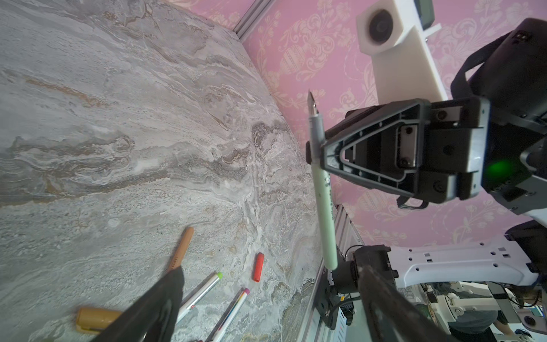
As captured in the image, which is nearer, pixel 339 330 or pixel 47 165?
pixel 47 165

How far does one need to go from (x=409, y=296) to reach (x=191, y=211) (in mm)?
834

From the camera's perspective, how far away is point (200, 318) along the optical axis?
0.795 feet

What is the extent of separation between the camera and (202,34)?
0.519m

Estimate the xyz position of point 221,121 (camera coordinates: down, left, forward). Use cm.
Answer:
(-9.6, 11.1, 42.5)

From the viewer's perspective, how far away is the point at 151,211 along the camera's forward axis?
0.250 meters

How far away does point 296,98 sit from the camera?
71.6 cm

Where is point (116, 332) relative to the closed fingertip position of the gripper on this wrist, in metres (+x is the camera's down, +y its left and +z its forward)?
(-0.002, 0.049, -0.035)

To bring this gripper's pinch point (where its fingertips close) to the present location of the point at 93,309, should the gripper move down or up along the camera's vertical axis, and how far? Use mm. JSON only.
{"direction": "down", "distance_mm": 71}

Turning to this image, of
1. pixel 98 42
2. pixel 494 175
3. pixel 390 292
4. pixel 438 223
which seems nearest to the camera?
pixel 390 292

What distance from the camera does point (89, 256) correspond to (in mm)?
192

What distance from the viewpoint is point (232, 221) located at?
0.339 metres

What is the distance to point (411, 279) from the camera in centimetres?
36.5

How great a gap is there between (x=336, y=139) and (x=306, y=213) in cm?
43.2

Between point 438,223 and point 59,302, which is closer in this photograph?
point 59,302

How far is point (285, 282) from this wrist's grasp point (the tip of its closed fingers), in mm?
317

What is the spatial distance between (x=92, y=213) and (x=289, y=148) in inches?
19.42

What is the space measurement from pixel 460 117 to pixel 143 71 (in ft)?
1.381

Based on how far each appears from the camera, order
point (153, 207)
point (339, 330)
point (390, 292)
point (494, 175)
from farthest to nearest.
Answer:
point (339, 330)
point (153, 207)
point (494, 175)
point (390, 292)

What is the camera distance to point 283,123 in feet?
2.182

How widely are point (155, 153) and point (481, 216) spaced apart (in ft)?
2.836

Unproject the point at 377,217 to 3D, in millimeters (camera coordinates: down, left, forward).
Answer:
(171, -394, 712)

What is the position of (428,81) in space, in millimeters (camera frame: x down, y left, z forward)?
(-61, -118, 144)

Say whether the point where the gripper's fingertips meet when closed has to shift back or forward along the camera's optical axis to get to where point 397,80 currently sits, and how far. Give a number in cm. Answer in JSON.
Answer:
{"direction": "forward", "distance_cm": 6.3}

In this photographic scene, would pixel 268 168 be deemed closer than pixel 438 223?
Yes

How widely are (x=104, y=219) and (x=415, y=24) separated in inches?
13.07

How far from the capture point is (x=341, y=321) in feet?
1.468
